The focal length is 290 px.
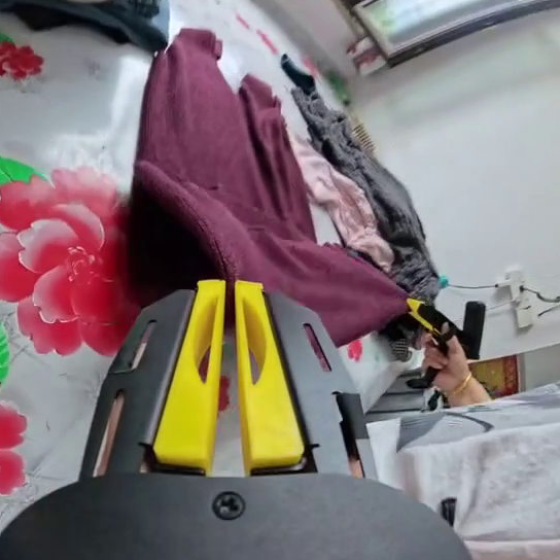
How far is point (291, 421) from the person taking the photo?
0.071 m

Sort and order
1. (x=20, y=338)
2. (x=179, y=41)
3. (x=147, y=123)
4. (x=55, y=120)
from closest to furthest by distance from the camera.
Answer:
(x=20, y=338)
(x=55, y=120)
(x=147, y=123)
(x=179, y=41)

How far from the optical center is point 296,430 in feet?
0.228

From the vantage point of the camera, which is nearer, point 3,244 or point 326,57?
point 3,244

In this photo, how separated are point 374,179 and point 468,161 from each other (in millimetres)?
1197

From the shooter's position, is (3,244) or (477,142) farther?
(477,142)

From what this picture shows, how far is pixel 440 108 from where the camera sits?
174.6cm

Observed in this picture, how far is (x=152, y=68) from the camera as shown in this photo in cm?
41.2

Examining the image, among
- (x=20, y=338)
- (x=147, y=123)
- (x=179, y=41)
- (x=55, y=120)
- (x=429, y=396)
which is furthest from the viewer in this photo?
(x=429, y=396)

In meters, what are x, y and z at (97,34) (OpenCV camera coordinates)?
(-0.295, -0.431, 0.321)

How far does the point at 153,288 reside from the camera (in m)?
0.320

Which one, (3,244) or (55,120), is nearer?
(3,244)

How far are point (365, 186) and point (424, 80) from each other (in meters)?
1.602

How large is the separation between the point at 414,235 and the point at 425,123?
1.402 m

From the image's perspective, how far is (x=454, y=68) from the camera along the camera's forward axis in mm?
1620

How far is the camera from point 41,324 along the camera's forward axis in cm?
20.5

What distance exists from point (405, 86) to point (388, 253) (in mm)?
1766

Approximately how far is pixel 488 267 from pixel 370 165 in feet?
3.829

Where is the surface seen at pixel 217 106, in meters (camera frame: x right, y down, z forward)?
(-0.117, -0.356, 0.520)

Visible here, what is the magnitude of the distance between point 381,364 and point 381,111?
1.983 m

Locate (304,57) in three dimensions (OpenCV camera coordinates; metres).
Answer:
(0.216, -1.488, 1.615)

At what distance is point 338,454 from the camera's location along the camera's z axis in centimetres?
6.4

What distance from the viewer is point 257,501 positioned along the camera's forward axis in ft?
0.155
